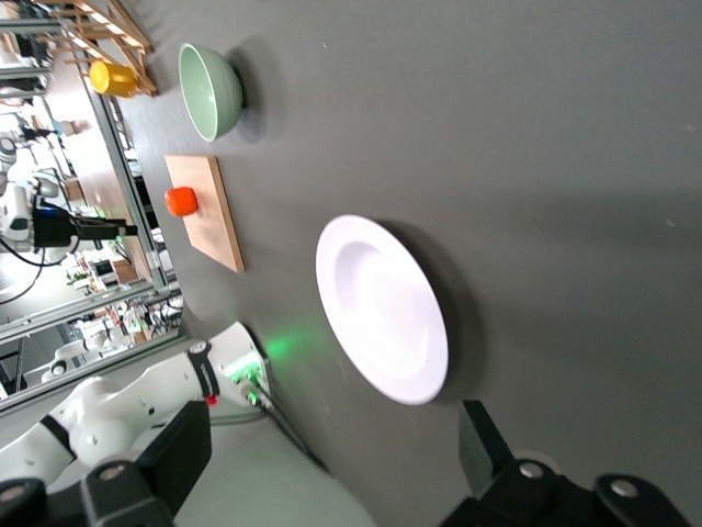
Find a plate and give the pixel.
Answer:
381,306
